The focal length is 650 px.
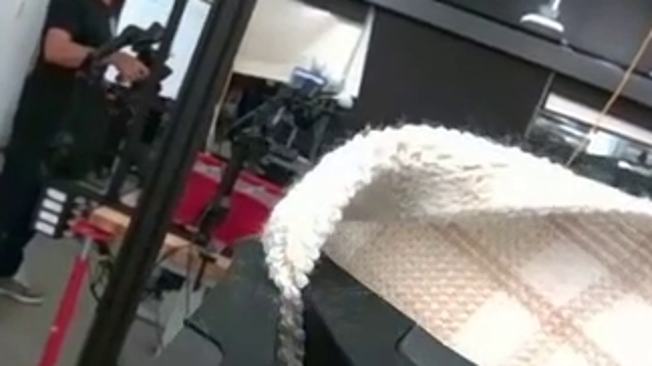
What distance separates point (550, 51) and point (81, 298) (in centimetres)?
329.2

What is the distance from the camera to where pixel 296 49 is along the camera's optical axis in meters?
4.558

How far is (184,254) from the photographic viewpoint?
2.047 metres

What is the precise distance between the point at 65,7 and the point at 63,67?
0.228 m

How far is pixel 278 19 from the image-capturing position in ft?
14.906

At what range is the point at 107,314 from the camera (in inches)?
26.87

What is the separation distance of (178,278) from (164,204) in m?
1.458

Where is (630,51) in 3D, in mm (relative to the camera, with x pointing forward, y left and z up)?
(4228, -1823, 805)

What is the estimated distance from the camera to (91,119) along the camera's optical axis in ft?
7.431

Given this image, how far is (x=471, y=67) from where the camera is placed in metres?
4.438

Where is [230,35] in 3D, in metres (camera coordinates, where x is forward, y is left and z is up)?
(0.653, 0.098, 0.150)

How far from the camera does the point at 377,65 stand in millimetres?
4469

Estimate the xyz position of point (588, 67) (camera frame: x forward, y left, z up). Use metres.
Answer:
(4.265, -1.592, 0.718)

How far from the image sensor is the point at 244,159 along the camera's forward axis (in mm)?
2261

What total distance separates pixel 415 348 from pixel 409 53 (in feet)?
14.766

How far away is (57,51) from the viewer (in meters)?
2.255

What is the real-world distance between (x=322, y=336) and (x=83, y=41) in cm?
245.0
